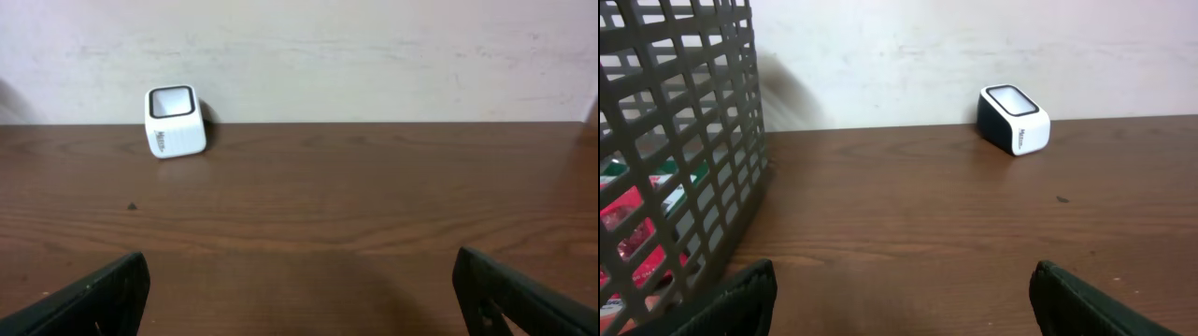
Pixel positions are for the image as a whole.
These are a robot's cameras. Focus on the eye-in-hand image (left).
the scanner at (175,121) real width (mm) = 87
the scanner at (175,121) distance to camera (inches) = 18.5
